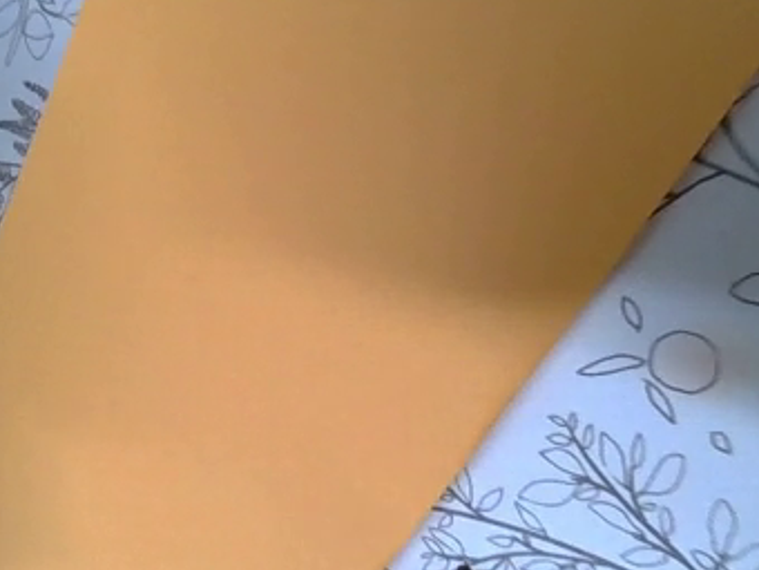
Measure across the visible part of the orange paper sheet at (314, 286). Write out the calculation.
Actual size ~ 9.8 cm
Opposite edges: (53, 96), (495, 419)
Apparent size = sqrt((495 - 53)**2 + (419 - 96)**2) = 547 px
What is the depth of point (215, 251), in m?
0.152
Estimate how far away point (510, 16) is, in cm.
12.1
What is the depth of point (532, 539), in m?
0.137
